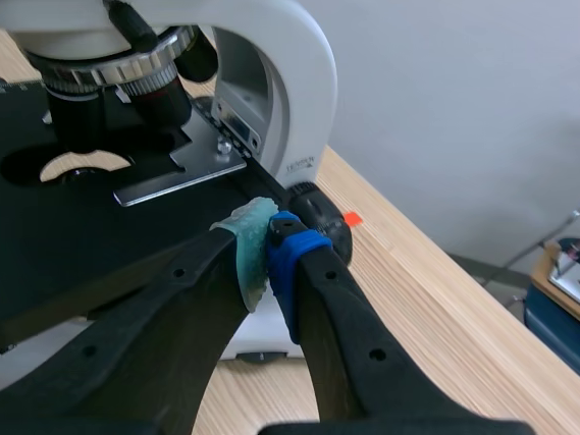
At which pixel can you see the revolving nosepiece, and how far away, in cm? (110, 69), 14 cm
